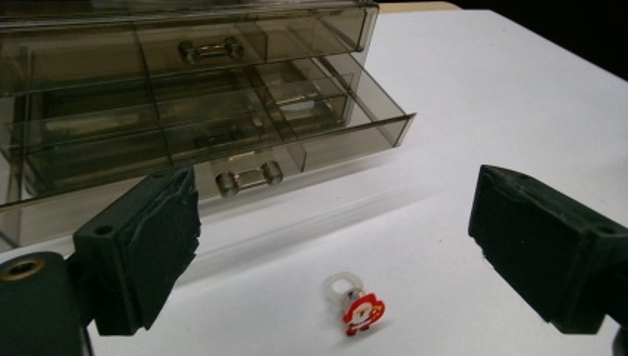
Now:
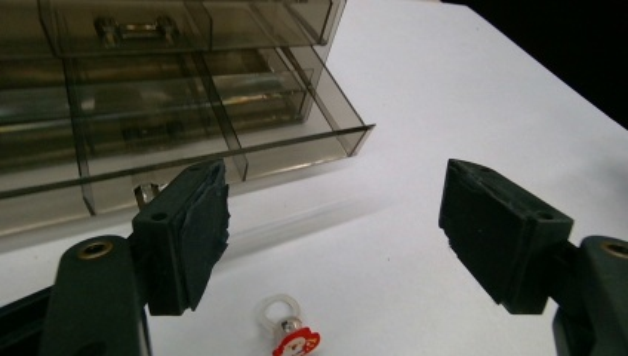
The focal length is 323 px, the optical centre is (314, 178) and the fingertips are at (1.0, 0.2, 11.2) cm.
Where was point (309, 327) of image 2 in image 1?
[374, 294]
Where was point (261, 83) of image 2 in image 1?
[307, 90]
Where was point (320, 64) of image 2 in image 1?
[359, 67]
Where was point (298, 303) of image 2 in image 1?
[360, 278]
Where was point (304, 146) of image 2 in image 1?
[350, 141]
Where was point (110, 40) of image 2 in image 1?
[190, 59]
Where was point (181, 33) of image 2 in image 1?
[244, 48]
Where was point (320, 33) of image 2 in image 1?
[357, 41]
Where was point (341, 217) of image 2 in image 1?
[391, 205]
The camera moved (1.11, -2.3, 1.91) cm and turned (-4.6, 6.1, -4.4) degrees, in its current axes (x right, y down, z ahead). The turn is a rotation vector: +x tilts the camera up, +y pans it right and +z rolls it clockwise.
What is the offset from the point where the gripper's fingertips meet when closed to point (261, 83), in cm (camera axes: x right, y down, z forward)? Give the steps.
Match in image 1: (307, 90)
Lens distortion: small
Without the rotation = (307, 90) rotated by (4.6, -6.1, 4.4) degrees = (280, 59)
Shift in y = 59 - 83 = -24 px
Pixels from centre = 59 - 178 = -119 px
Depth = (focal length * move down - pixels from centre * move ahead) / shift = (323 * (-2.3) - (-119) * 1.91) / (-24) = (-742.9 - (-227.29)) / (-24) = -515.61 / (-24) = 21.5 cm
Right of the camera = (x - centre x) * depth / focal length = (261 - 314) * 21.5 / 323 = -3.5 cm
Down from the camera = (y - centre y) * depth / focal length = (83 - 178) * 21.5 / 323 = -6.3 cm
Offset = (right, down, depth) - fingertips = (-3.5, -6.3, 21.5) - (1.0, 0.2, 11.2) = (-4.5, -6.5, 10.3) cm
Would the fingertips close on that exact spot? no
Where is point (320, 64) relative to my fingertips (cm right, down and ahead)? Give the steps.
Match in image 1: (359, 67)
Lens distortion: small
Without the rotation = (359, 67) rotated by (4.6, -6.1, 4.4) degrees = (335, 41)
Shift in y = 41 - 64 = -23 px
Pixels from centre = 41 - 178 = -137 px
Depth = (focal length * move down - pixels from centre * move ahead) / shift = (323 * (-2.3) - (-137) * 1.91) / (-23) = (-742.9 - (-261.67)) / (-23) = -481.23 / (-23) = 20.9 cm
Right of the camera = (x - centre x) * depth / focal length = (320 - 314) * 20.9 / 323 = 0.4 cm
Down from the camera = (y - centre y) * depth / focal length = (64 - 178) * 20.9 / 323 = -7.4 cm
Offset = (right, down, depth) - fingertips = (0.4, -7.4, 20.9) - (1.0, 0.2, 11.2) = (-0.6, -7.6, 9.7) cm
Would the fingertips close on that exact spot? no
